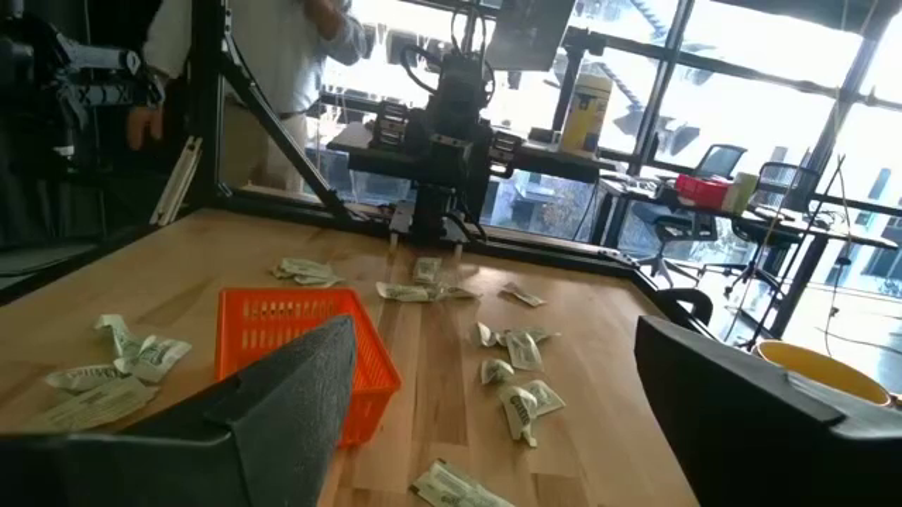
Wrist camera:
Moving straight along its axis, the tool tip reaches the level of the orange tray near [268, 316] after 25.3 cm.
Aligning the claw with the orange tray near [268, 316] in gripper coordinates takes 17.4 cm to the left and 13.1 cm down.
